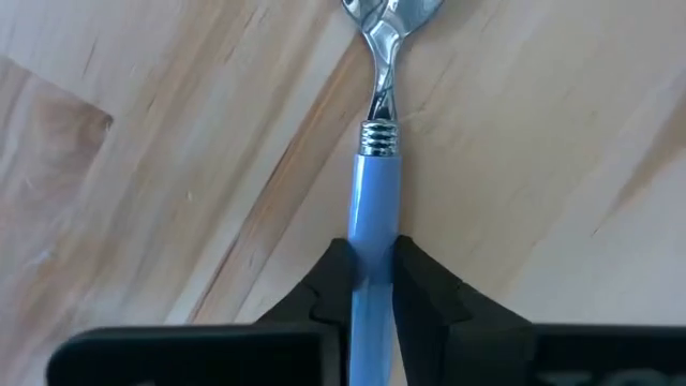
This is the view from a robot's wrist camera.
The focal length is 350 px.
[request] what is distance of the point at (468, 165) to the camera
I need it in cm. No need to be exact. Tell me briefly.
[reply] Maybe 11 cm.
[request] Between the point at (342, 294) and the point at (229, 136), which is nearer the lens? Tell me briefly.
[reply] The point at (342, 294) is closest.
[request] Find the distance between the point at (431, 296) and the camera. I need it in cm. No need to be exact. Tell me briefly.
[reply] 7 cm.
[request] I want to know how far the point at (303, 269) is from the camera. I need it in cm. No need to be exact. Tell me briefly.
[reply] I'd estimate 11 cm.
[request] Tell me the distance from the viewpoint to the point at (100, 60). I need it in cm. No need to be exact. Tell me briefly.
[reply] About 9 cm from the camera.
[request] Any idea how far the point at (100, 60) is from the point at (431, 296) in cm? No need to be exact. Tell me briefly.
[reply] They're about 10 cm apart.
